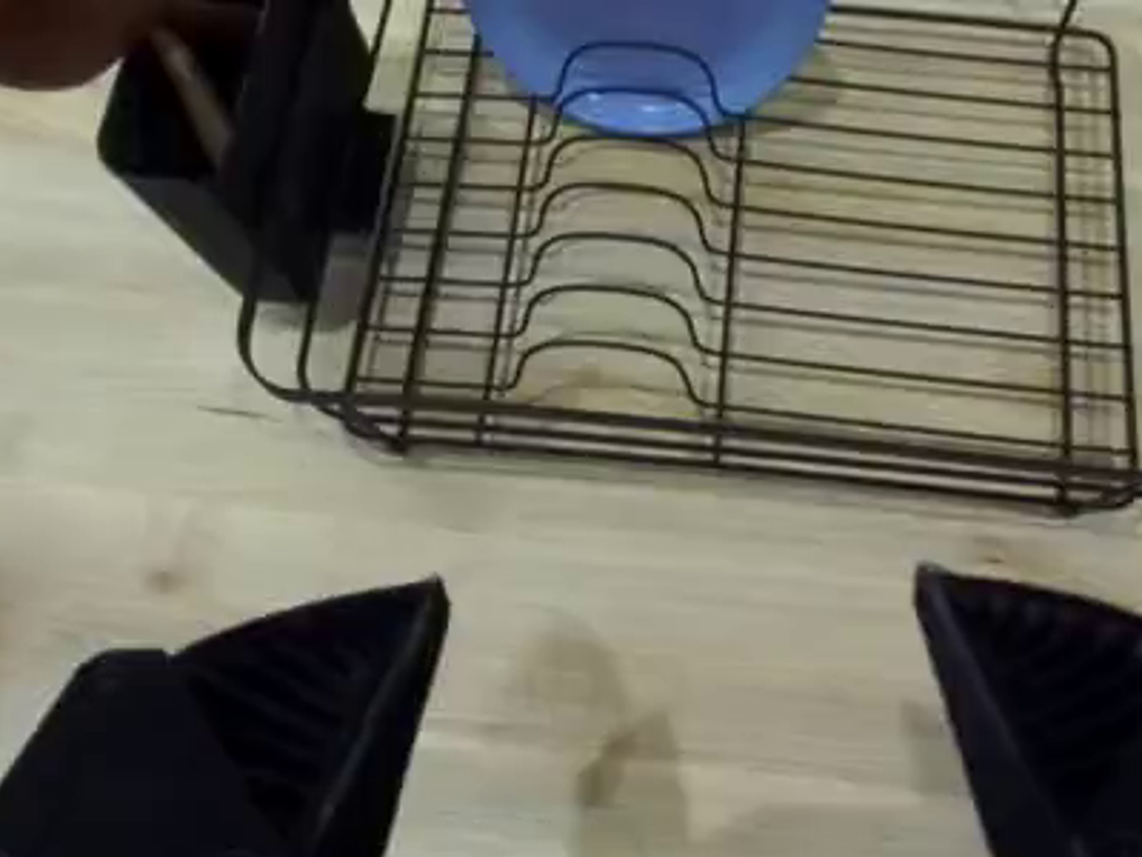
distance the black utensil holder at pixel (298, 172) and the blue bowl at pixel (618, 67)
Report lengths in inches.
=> 6.9 inches
